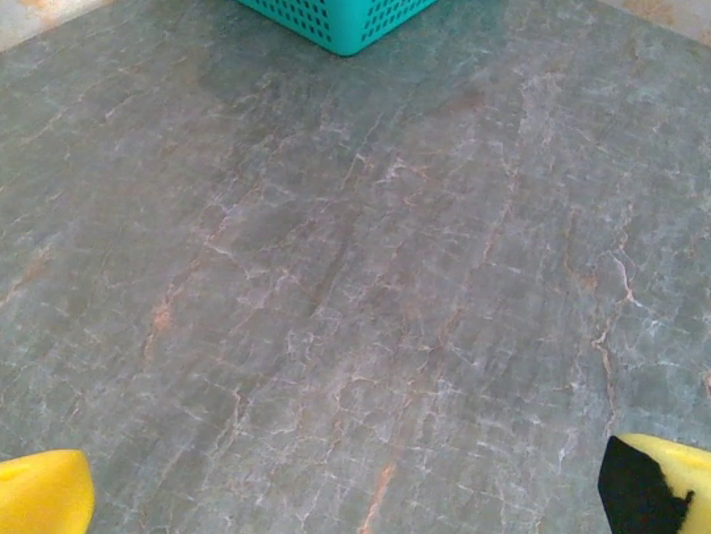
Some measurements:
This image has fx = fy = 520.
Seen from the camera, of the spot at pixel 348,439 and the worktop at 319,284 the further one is the worktop at 319,284.
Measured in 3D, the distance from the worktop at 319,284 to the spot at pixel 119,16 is 380 mm.
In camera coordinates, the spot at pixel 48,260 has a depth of 345 mm.
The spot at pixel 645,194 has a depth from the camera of 406 mm.
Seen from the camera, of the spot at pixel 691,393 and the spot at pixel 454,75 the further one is the spot at pixel 454,75.
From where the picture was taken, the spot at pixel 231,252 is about 356 mm away.
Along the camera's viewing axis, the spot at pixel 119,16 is 513 mm out.
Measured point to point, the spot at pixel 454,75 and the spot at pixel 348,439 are 347 mm apart.
